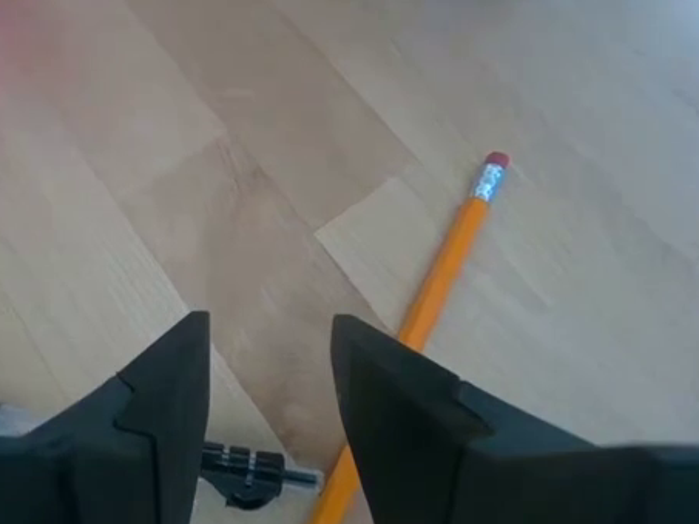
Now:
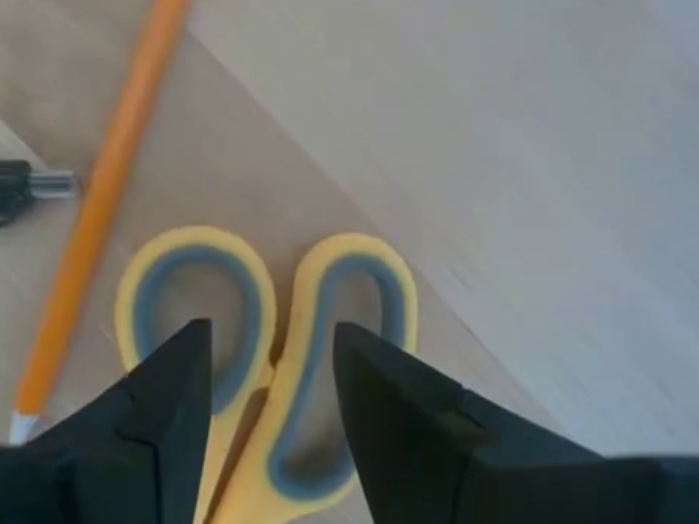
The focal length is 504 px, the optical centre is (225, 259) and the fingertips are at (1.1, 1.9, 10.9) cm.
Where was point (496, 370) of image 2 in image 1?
out of view
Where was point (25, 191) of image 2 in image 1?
[279, 483]
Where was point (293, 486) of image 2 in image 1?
out of view
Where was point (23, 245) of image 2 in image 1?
out of view
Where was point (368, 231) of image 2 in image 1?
out of view
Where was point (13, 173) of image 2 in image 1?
[272, 465]
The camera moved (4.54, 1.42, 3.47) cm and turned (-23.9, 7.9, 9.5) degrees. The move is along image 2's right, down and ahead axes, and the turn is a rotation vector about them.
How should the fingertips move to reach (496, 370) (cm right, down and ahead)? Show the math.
Match in image 1: out of view, so can't triangulate
Estimated depth ≈ 13.4 cm
Right of the camera = (x - centre x) * depth / focal length = (496 - 225) * 13.4 / 504 = 7.2 cm
Down from the camera = (y - centre y) * depth / focal length = (370 - 259) * 13.4 / 504 = 3.0 cm
Offset = (right, down, depth) - fingertips = (7.2, 3.0, 13.4) - (1.1, 1.9, 10.9) = (6.1, 1.1, 2.5) cm
Would the fingertips close on that exact spot? no
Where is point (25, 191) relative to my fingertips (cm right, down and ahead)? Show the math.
Match in image 1: (279, 483)
Lens distortion: small
Without the rotation = (279, 483) rotated by (23.9, -7.9, -9.5) degrees = (223, 254)
Parallax in x = 223 - 25 = 198 px
Pixels from centre = 223 - 225 = -2 px
Depth = (focal length * move right - pixels from centre * move ahead) / parallax = (504 * 4.54 - (-2) * 3.47) / 198 = (2288.16 - (-6.94)) / 198 = 2295.1 / 198 = 11.6 cm
Right of the camera = (x - centre x) * depth / focal length = (25 - 225) * 11.6 / 504 = -4.6 cm
Down from the camera = (y - centre y) * depth / focal length = (191 - 259) * 11.6 / 504 = -1.6 cm
Offset = (right, down, depth) - fingertips = (-4.6, -1.6, 11.6) - (1.1, 1.9, 10.9) = (-5.7, -3.5, 0.7) cm
Would the fingertips close on that exact spot? no
